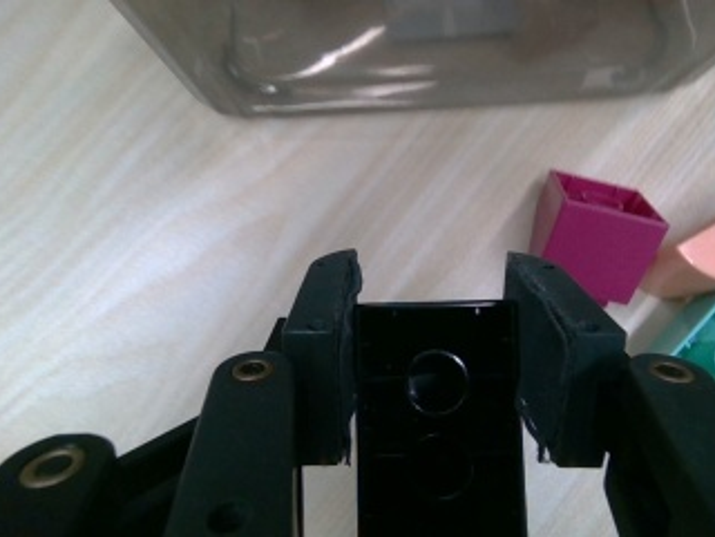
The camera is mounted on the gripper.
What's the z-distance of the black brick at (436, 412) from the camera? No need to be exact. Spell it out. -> Nine centimetres.
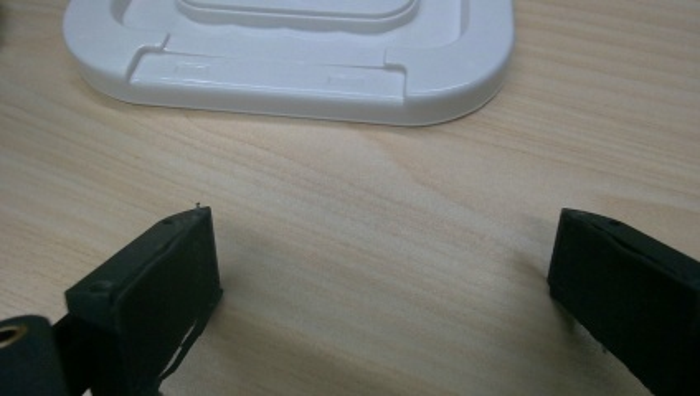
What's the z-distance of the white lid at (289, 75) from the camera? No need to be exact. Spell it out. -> Twelve centimetres.
